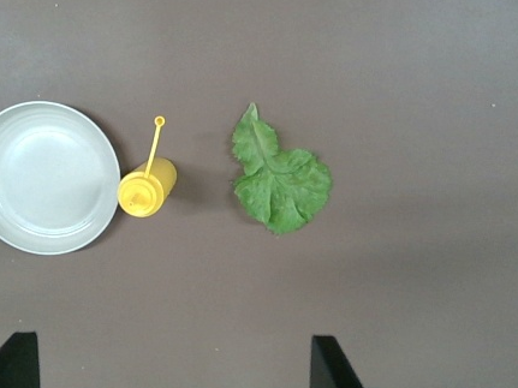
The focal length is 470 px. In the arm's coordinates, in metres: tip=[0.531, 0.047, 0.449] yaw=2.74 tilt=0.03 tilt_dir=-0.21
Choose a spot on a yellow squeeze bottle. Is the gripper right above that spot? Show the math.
Yellow squeeze bottle: pixel (144, 191)
Where the gripper would land: (209, 180)
Gap right in the picture: about -0.059 m
Gap up in the picture: about 0.010 m (measured in the arm's xy plane; from this camera angle, the point appears below the landing spot)
Picture right, in the arm's axes = (cos(yaw), sin(yaw)) = (cos(2.74), sin(2.74)) = (-0.920, 0.391)
Picture up, in the arm's axes = (-sin(yaw), cos(yaw)) = (-0.391, -0.920)
Move = gap right * picture right + gap up * picture up = -0.059 * (-0.920, 0.391) + 0.010 * (-0.391, -0.920) = (0.050, -0.032) m
Goal = tip + move = (0.531, 0.047) + (0.050, -0.032) = (0.581, 0.015) m
Distance to move = sqrt(0.050^2 + (-0.032)^2) = 0.059 m
Lined up (within 0.02 m)? 0.059 >= 0.02, so no
